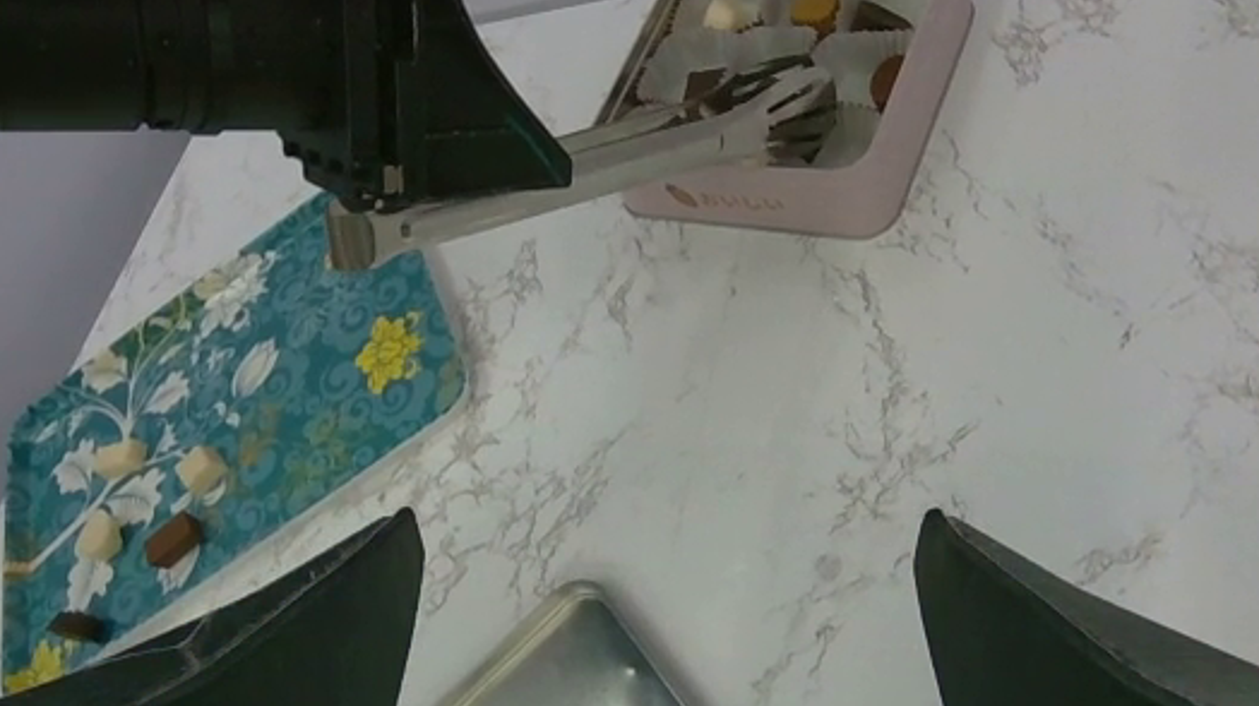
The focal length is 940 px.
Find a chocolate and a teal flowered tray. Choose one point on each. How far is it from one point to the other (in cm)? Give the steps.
Chocolate: pixel (181, 534), depth ≈ 59.9 cm
Teal flowered tray: pixel (291, 366), depth ≈ 65.1 cm
Offset in the image plane ≈ 12.1 cm
Depth offset = 65.1 - 59.9 = 5.2 cm
Straight-line distance = √(offset in the image plane² + depth offset²) = √(12.1² + 5.2²) = 13.2 cm
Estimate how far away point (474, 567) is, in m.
0.518
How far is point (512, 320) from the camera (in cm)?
59.2
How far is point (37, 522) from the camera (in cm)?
68.9
